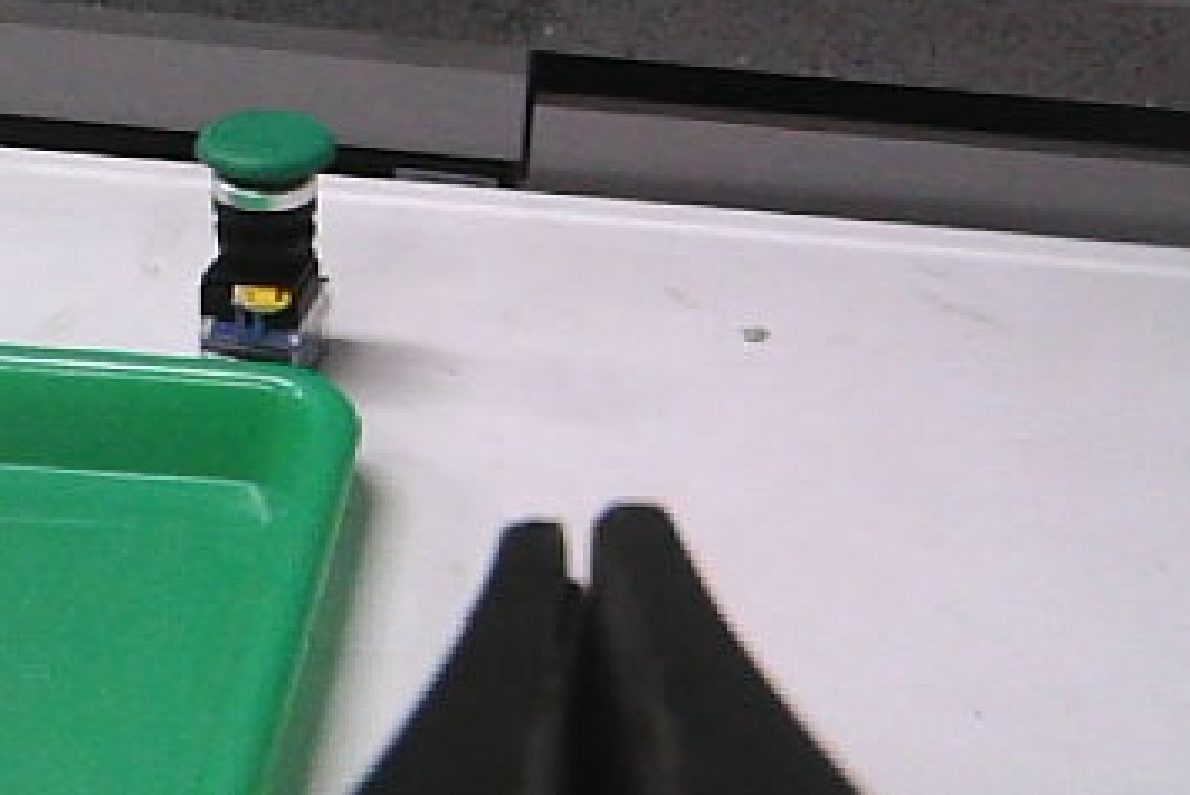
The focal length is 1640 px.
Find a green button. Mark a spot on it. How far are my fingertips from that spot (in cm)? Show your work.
Where the fingertips would meet: pixel (605, 638), depth ≈ 11.7 cm
Green button: pixel (253, 145), depth ≈ 46.6 cm
Ahead = object depth − fingertip depth = 46.6 − 11.7 = 34.9 cm
Right of the fingertips ≈ -9.8 cm
Down from the fingertips ≈ -4.5 cm
Total distance = √(ahead² + right² + down²) = √(34.9² + (-9.8)² + (-4.5)²) = 36.5 cm
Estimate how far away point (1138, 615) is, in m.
0.43
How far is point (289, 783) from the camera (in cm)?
35.6
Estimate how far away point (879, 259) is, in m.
0.60
